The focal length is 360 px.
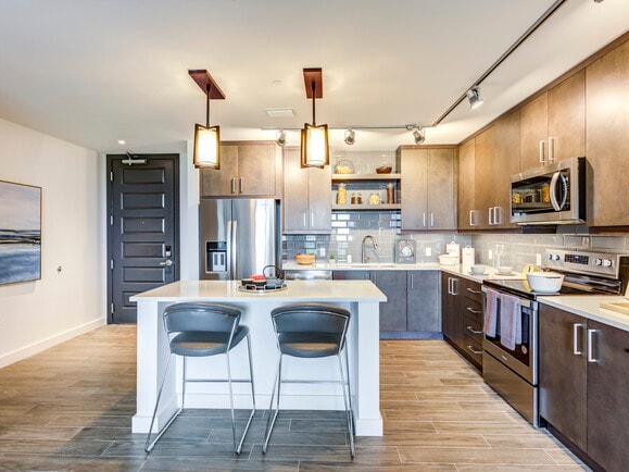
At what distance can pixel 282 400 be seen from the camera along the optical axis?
8.77 ft

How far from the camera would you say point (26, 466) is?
6.76 feet

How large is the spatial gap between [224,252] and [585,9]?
371 cm

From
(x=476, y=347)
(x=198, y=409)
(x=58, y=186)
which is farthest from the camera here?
(x=58, y=186)

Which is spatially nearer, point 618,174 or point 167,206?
point 618,174

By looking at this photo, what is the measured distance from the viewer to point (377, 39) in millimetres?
2203

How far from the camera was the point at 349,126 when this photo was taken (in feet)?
12.6

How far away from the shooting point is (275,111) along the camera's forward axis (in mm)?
3397

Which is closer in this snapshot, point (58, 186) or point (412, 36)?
point (412, 36)

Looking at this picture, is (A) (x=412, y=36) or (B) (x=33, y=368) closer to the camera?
(A) (x=412, y=36)

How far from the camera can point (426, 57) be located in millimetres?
2429

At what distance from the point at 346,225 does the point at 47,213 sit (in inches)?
143

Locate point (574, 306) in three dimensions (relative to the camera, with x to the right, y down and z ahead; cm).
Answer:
(149, 40, 208)

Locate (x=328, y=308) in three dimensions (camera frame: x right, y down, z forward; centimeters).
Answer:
(8, 43, 214)

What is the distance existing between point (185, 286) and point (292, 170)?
2.28 m

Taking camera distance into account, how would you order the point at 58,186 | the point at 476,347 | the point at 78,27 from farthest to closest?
the point at 58,186, the point at 476,347, the point at 78,27

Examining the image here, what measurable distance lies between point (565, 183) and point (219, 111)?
9.57 ft

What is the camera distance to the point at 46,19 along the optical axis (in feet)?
6.50

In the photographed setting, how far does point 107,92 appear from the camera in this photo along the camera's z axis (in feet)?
9.76

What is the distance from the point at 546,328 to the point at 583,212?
85 centimetres

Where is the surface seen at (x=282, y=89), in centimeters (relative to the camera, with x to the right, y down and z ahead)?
(-25, -118, 293)

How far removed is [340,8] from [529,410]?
9.12 ft

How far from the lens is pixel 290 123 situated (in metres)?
3.74
